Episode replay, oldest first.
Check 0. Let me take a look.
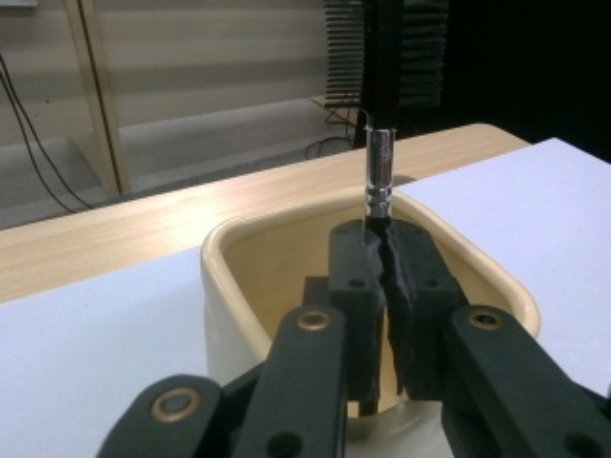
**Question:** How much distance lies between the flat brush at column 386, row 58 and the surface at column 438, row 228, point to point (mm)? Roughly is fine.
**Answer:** 68mm.

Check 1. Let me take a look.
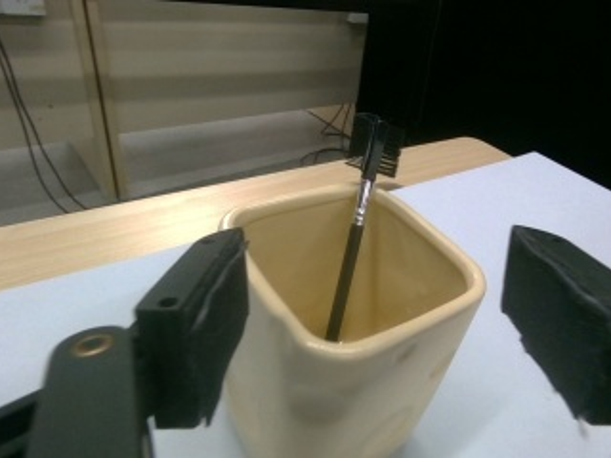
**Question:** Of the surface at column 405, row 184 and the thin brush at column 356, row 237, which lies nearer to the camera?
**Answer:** The thin brush at column 356, row 237.

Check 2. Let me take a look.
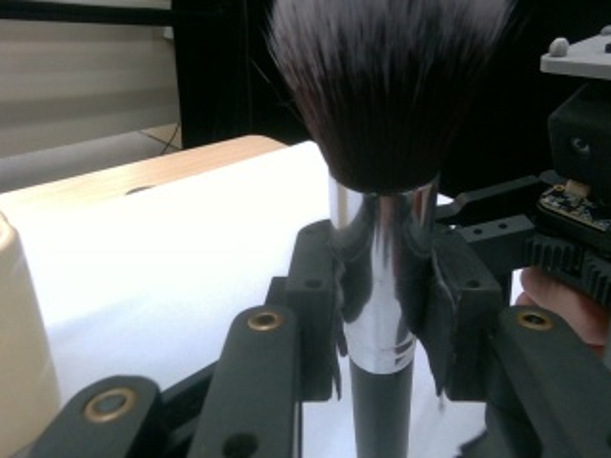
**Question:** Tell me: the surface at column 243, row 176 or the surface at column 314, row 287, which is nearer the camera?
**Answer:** The surface at column 314, row 287.

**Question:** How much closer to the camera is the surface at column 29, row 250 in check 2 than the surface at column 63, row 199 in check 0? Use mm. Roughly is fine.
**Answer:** 1051mm.

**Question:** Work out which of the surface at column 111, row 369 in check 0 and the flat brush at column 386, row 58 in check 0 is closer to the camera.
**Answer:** The flat brush at column 386, row 58 in check 0.

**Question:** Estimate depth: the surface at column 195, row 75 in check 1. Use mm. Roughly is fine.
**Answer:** 1377mm.

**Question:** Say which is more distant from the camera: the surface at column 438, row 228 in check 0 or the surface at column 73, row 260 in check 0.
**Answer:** The surface at column 73, row 260 in check 0.

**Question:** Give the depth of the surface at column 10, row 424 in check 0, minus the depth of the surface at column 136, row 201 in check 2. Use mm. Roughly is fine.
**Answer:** -214mm.

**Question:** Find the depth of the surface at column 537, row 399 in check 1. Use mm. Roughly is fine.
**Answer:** 232mm.

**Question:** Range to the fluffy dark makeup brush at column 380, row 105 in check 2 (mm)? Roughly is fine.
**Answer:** 65mm.

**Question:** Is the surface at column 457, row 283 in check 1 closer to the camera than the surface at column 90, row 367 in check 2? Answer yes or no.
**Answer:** Yes.

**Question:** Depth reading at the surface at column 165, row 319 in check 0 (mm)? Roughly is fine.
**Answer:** 232mm.

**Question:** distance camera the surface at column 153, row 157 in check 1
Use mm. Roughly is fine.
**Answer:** 1536mm.

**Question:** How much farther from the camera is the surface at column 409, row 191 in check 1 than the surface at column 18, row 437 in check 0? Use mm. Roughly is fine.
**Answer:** 230mm.

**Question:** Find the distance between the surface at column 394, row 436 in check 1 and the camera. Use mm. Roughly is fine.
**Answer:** 179mm.

